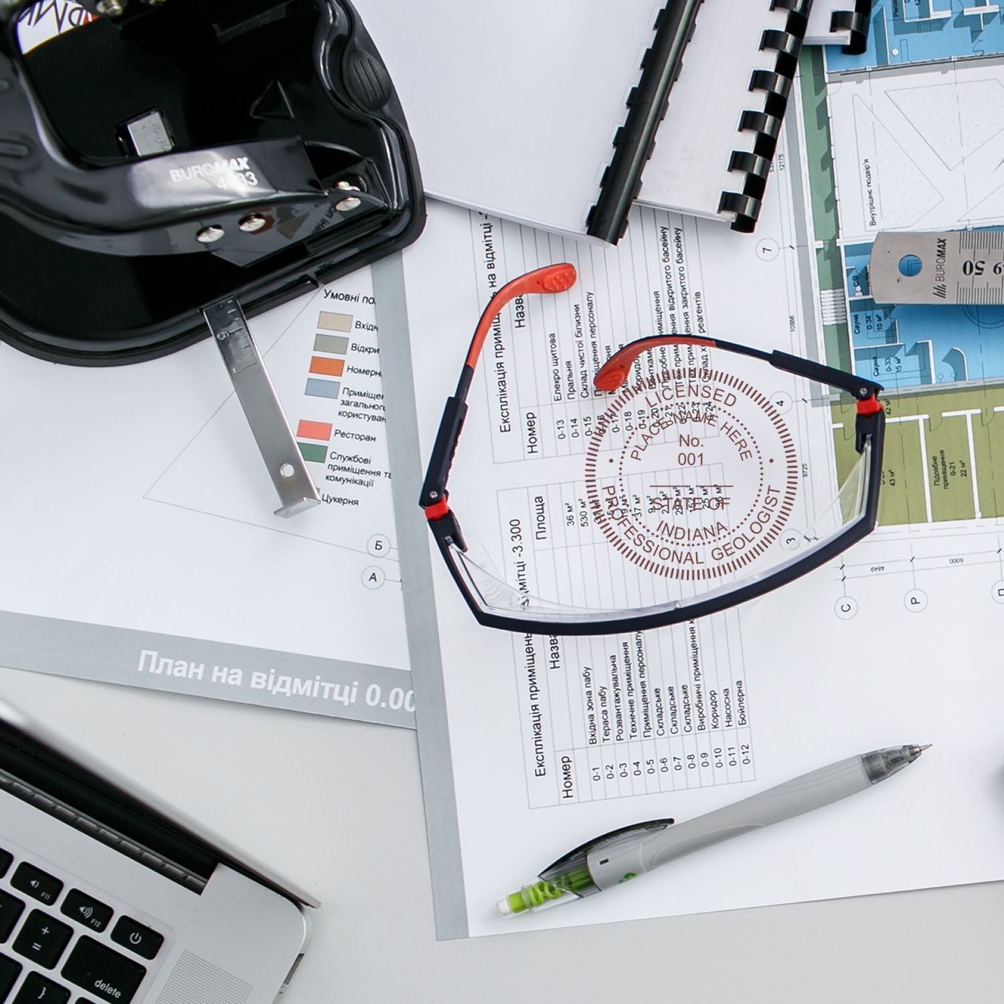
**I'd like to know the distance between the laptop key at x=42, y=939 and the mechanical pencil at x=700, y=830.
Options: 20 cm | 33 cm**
20 cm

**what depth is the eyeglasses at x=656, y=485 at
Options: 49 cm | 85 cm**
49 cm

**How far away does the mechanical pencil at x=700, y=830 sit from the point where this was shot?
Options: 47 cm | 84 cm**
47 cm

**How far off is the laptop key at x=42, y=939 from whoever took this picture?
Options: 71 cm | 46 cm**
46 cm

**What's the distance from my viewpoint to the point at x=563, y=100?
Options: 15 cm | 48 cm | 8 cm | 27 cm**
48 cm

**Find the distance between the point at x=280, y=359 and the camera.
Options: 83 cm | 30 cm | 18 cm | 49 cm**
49 cm

